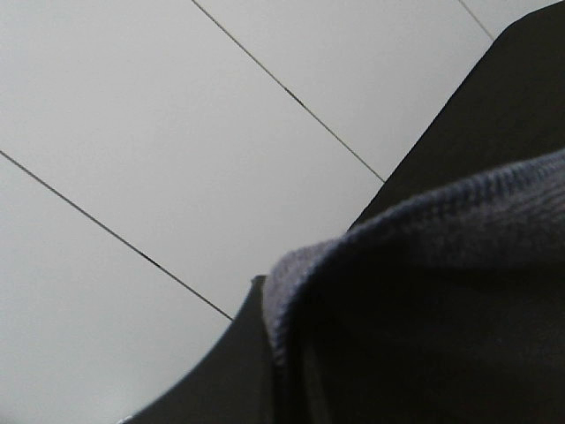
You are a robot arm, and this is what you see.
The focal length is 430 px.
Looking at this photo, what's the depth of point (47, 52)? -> 71.0 centimeters.
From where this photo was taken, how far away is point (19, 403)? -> 74.0 centimeters.
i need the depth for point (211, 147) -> 79.0 centimeters.
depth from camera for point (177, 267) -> 79.3 centimeters.
